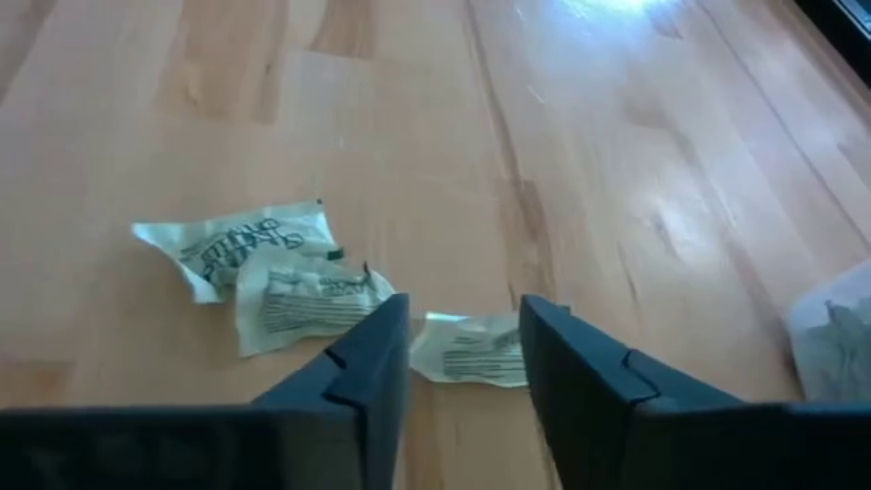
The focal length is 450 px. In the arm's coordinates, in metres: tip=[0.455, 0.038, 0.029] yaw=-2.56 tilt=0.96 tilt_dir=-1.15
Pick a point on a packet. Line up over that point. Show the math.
Packet: at (304, 298)
Where the gripper would land: (442, 364)
Gap right in the image ≈ -0.044 m
Gap up in the image ≈ 0.013 m
Image right, in the arm's axes = (cos(yaw), sin(yaw)) = (cos(-2.56), sin(-2.56)) = (-0.836, -0.549)
Image up, in the arm's axes = (-sin(yaw), cos(yaw)) = (0.549, -0.836)
Move = gap right × image right + gap up × image up = -0.044 × (-0.836, -0.549) + 0.013 × (0.549, -0.836) = (0.044, 0.013) m
New position = tip + move = (0.455, 0.038) + (0.044, 0.013) = (0.499, 0.051) m
Length of the move = √(0.044² + 0.013²) = 0.046 m
Lined up already (within 0.02 m)? 0.046 ≥ 0.02, so no
